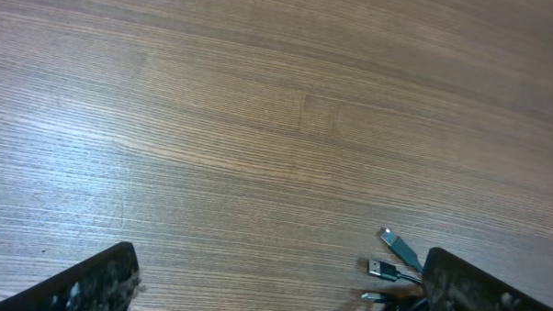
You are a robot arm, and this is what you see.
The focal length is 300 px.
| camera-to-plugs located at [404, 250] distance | 28.5 cm. |
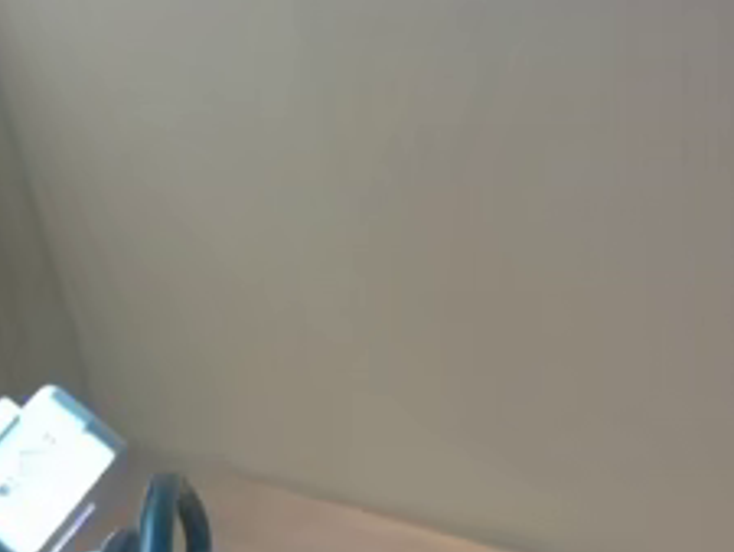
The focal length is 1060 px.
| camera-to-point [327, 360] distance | 88.3 cm. |
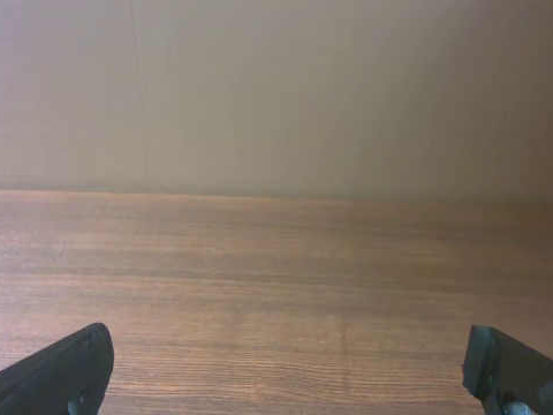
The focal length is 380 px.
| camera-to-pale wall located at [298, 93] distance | 58.1 cm. |
